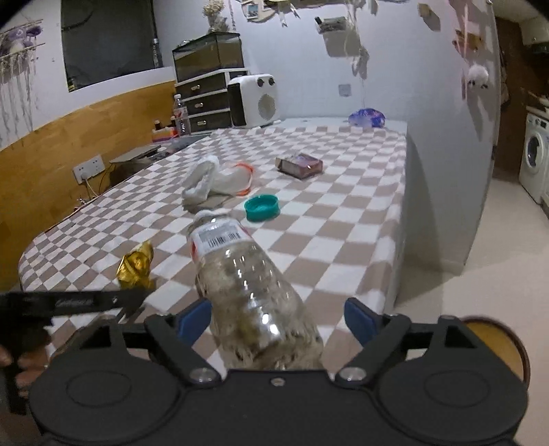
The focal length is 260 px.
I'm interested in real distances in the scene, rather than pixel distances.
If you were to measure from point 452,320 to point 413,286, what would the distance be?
123.9 cm

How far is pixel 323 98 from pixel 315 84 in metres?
0.077

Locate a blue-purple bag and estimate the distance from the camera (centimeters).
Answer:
(366, 118), 74.1 centimeters

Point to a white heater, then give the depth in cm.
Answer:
(254, 101), 90.2 cm

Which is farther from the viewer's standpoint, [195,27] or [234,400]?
[195,27]

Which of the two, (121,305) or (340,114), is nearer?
(121,305)

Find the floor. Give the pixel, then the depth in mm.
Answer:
[480, 257], 1180 mm

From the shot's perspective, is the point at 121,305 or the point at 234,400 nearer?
the point at 234,400

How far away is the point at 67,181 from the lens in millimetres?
883

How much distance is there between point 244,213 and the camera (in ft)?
1.261

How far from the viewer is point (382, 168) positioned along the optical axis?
458 mm

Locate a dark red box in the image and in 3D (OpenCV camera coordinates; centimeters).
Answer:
(300,165), at (3.7, -13.4, 45.7)

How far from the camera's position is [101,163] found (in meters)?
1.024

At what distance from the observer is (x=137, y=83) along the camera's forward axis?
1.082 metres

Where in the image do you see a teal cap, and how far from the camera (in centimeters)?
(261, 207), 37.6 centimeters

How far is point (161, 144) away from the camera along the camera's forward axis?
3.611ft

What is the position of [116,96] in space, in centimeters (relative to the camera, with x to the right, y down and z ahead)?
(-87.2, -75.1, 99.3)

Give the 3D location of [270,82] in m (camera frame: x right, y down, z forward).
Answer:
(-0.040, -0.650, 0.924)

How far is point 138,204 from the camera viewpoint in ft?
1.625

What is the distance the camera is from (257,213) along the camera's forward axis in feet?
1.160

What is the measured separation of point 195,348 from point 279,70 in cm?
121.9

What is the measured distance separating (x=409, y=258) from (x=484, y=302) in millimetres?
491

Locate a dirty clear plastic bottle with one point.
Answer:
(247, 288)
